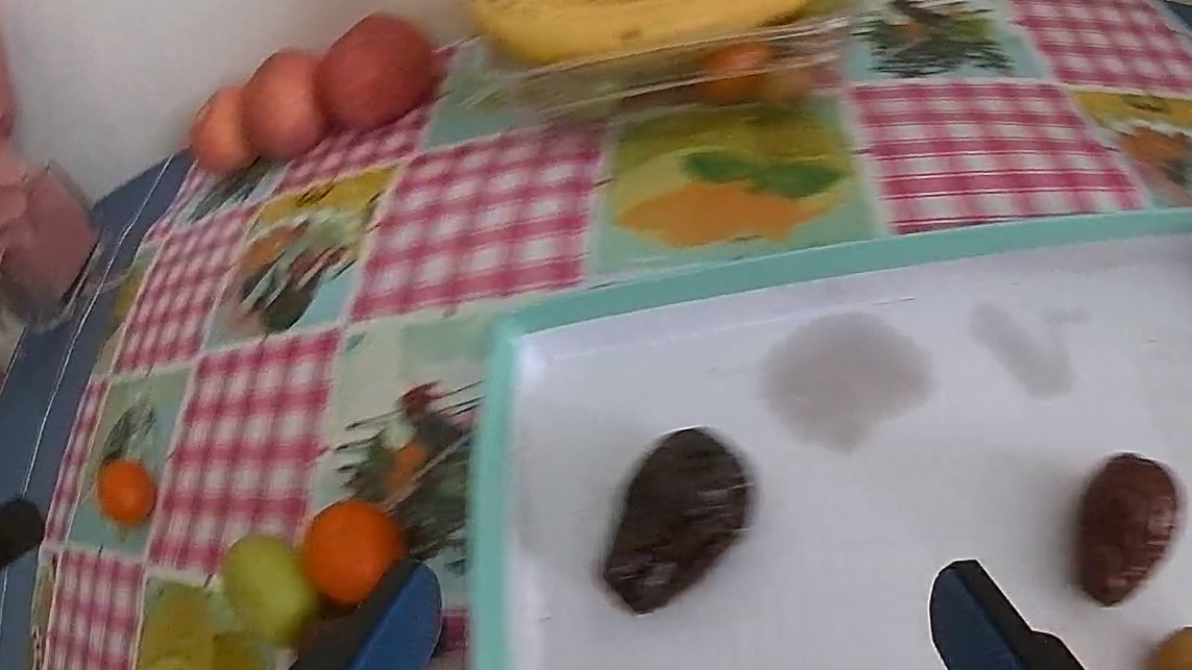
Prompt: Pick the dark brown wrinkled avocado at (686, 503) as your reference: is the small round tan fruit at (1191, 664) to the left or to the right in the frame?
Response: right

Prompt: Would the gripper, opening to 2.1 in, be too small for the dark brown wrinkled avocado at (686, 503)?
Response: no

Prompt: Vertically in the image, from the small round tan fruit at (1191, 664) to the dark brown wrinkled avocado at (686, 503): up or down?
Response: up

